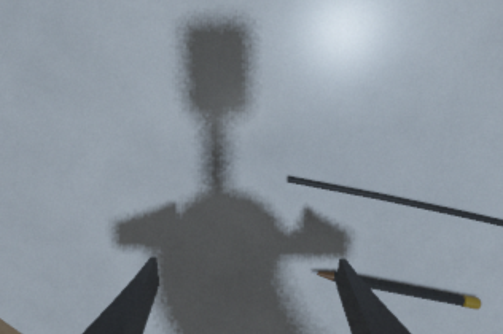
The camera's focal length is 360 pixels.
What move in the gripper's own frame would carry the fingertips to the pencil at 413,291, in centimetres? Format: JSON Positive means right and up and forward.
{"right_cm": 10.5, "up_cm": -5.7, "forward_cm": 5.3}
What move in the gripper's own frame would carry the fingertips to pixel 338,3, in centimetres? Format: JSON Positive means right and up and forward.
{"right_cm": 4.5, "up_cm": 10.7, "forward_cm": 7.7}
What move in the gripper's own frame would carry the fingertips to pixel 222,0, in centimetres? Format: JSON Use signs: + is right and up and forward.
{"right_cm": -1.4, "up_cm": 10.9, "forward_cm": 8.3}
